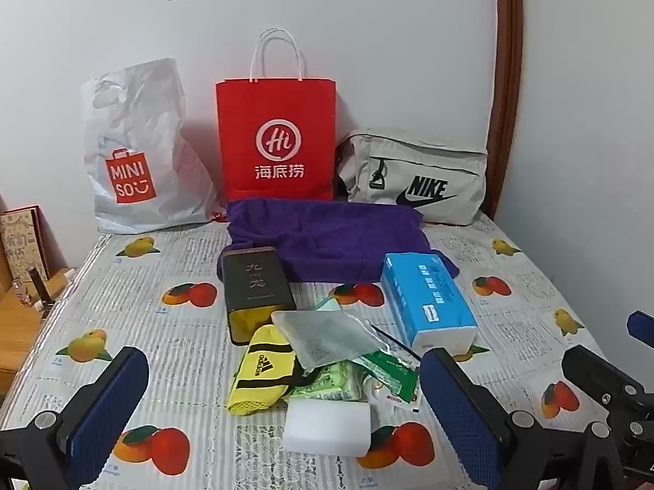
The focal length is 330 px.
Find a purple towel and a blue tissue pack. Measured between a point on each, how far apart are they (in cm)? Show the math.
Purple towel: pixel (321, 239), depth ≈ 58.4 cm
Blue tissue pack: pixel (432, 313), depth ≈ 35.4 cm
Offset in the image plane ≈ 14.8 cm
Depth offset = 58.4 - 35.4 = 23.0 cm
Distance = sqrt(offset in the image plane^2 + depth offset^2) = sqrt(14.8^2 + 23.0^2) = 27.4 cm
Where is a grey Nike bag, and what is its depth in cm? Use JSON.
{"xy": [383, 165], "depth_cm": 63.0}
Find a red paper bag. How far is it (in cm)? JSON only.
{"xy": [277, 125], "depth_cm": 58.5}
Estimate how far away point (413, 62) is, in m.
0.634
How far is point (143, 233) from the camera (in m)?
0.613
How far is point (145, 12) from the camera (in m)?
0.510
